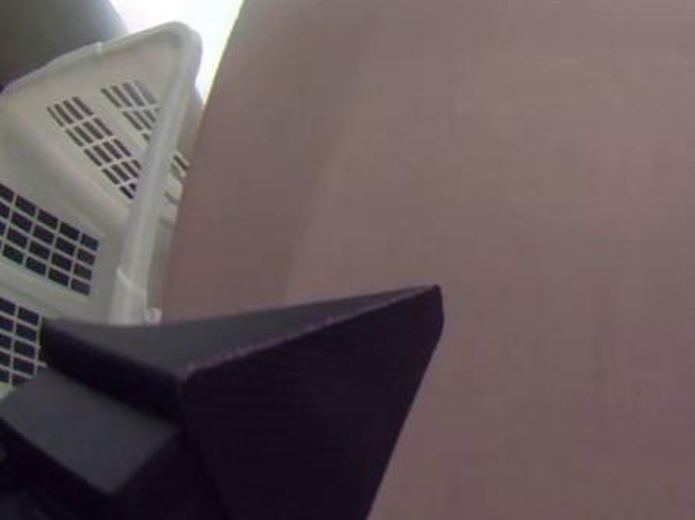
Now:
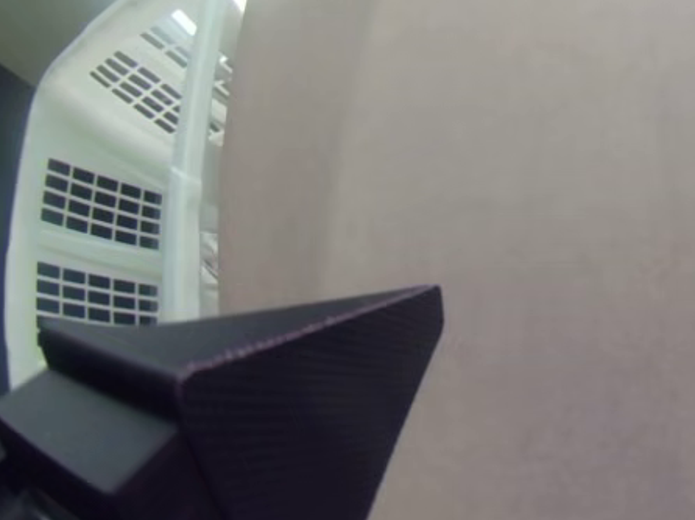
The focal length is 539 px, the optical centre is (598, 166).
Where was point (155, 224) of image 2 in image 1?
[88, 270]
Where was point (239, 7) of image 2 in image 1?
[201, 102]
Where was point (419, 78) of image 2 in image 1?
[371, 237]
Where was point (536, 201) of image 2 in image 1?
[473, 384]
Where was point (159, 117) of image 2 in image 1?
[107, 167]
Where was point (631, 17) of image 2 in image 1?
[585, 210]
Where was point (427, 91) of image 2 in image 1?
[378, 252]
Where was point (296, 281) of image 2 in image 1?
hidden
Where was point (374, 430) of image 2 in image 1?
on the gripper
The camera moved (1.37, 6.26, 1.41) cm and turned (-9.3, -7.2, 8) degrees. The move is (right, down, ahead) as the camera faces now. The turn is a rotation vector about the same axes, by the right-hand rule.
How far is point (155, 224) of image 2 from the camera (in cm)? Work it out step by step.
Match in image 1: (88, 270)
Lens distortion: too large to triangulate
Depth by eye: about 54.1 cm
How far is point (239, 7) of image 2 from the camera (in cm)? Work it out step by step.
Match in image 1: (201, 102)
Lens distortion: too large to triangulate
Depth by eye: about 35.0 cm
